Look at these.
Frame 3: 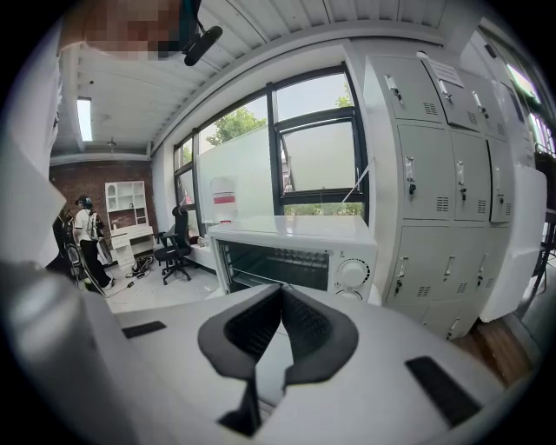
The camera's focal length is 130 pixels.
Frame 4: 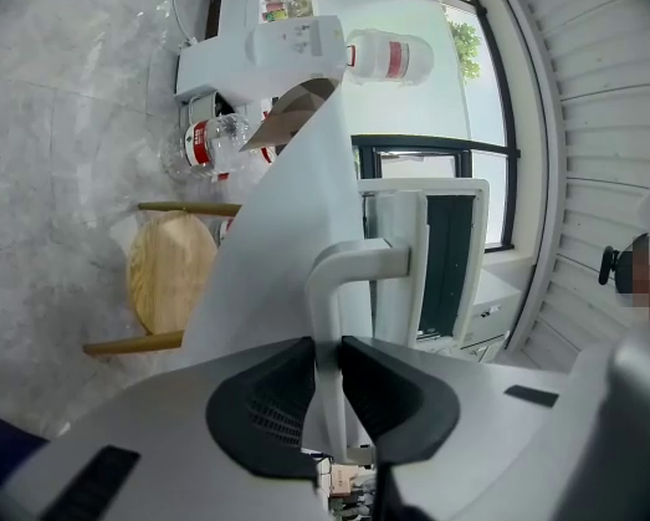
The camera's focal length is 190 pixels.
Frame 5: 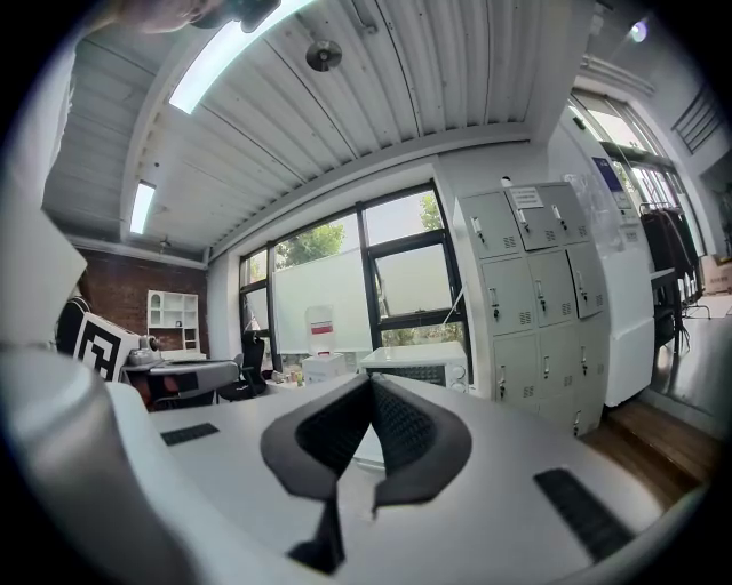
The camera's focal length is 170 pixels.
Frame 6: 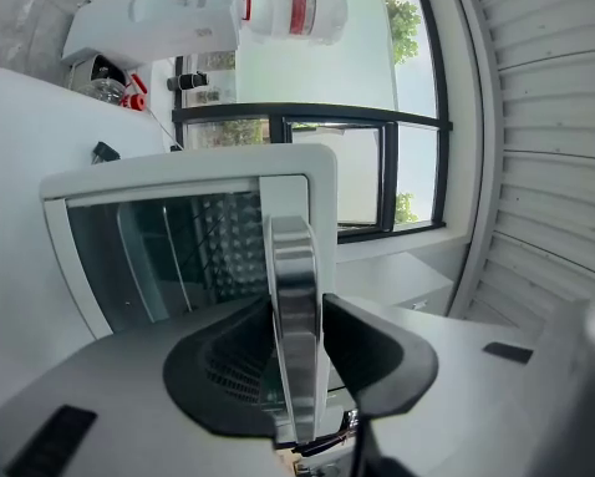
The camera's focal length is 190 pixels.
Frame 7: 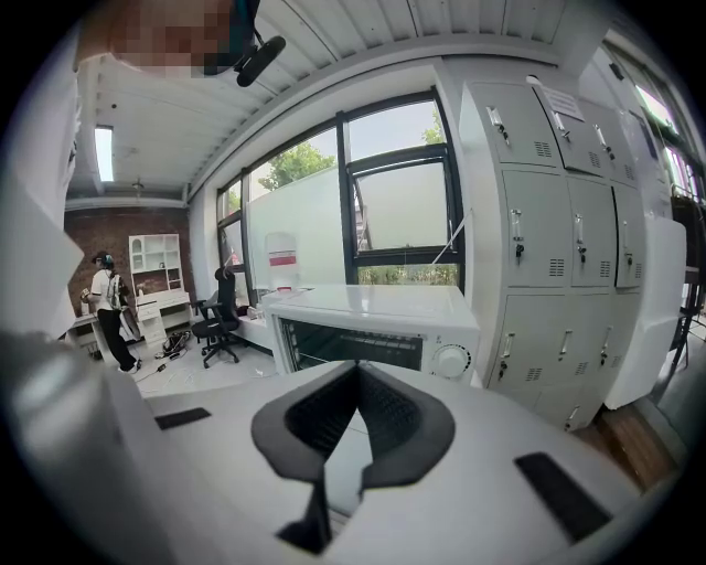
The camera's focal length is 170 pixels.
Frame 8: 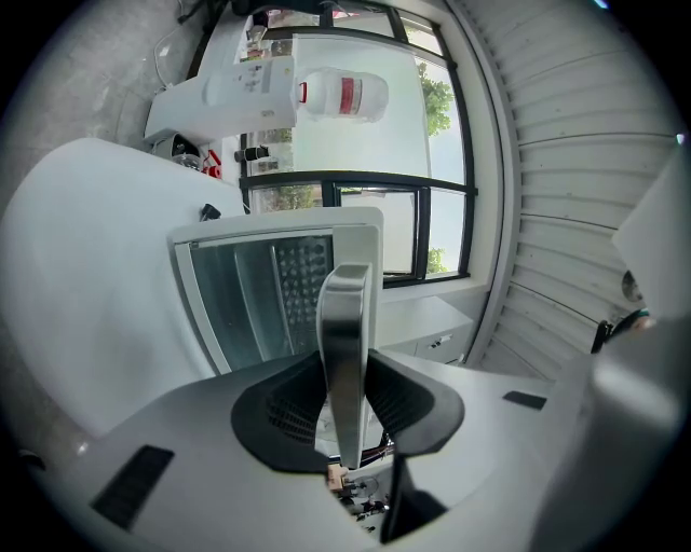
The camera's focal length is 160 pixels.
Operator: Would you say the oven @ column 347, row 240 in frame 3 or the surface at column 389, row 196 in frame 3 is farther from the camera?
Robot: I'd go with the surface at column 389, row 196 in frame 3.
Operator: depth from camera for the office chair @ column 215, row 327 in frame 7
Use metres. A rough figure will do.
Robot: I'd estimate 1.6 m.
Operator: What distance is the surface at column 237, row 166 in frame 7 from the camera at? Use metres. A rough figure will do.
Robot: 2.0 m, roughly.
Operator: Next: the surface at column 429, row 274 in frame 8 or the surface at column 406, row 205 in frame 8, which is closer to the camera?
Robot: The surface at column 406, row 205 in frame 8, by the look of it.
